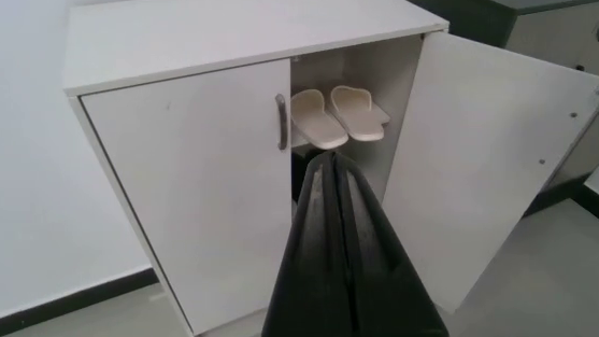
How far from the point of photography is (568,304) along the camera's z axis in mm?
1178

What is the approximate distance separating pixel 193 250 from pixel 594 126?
135.4 cm

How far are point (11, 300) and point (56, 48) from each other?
2.496 ft

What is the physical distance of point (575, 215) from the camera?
4.748 feet

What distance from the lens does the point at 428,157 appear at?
30.06 inches

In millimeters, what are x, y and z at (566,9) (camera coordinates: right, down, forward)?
(593, -354, 771)

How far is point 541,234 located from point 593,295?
0.263 meters

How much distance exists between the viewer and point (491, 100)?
2.033 ft

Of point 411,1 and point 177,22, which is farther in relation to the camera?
point 411,1

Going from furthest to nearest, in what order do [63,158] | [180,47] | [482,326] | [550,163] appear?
[482,326], [63,158], [550,163], [180,47]

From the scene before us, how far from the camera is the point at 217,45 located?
0.506m

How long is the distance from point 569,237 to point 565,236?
0.055 ft

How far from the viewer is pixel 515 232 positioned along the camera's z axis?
134.4 cm

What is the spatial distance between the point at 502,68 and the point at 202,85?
48.8 cm

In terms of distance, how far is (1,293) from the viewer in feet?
3.061

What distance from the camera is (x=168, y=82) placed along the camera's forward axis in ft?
1.496

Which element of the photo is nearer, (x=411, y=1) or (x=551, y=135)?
(x=551, y=135)

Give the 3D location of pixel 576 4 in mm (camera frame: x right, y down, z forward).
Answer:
(623, -367, 779)

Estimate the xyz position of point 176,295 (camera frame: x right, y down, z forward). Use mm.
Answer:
(-278, 289, 790)

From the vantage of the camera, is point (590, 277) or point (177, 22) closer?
point (177, 22)

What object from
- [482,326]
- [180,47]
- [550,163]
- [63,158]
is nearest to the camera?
[180,47]

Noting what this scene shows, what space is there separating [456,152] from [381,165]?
0.218 metres

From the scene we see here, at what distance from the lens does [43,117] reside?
69.6 cm
